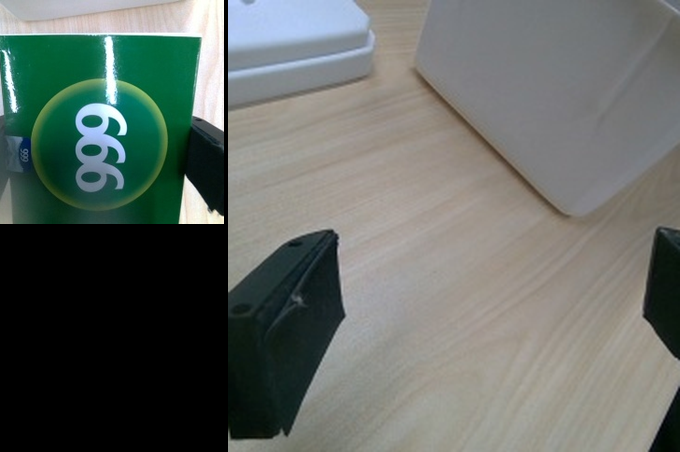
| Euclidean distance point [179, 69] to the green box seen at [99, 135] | 39 millimetres. |
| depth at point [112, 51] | 75 millimetres. |
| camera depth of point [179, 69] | 81 millimetres. |
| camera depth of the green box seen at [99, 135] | 79 millimetres. |
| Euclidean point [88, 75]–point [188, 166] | 56 millimetres. |
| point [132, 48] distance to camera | 75 millimetres. |
